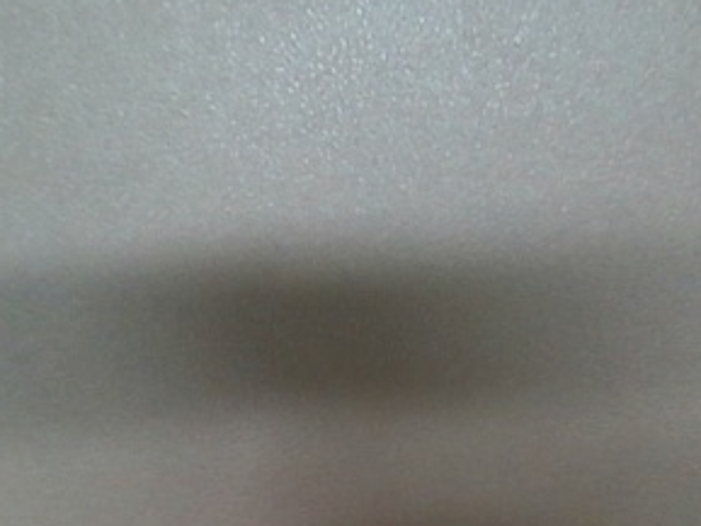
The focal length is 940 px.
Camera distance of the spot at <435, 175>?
Approximately 16.5 cm.
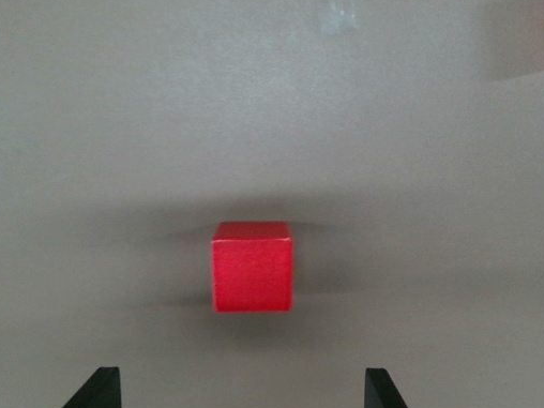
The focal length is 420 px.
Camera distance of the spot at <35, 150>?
Approximately 28.5 cm.
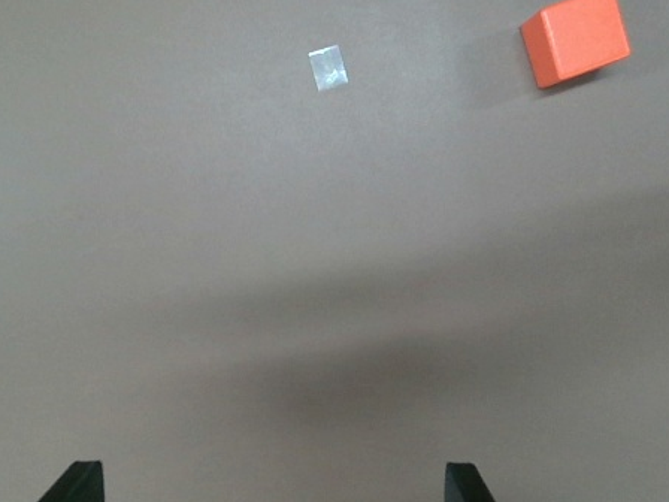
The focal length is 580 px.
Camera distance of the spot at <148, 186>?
Approximately 46.6 cm.
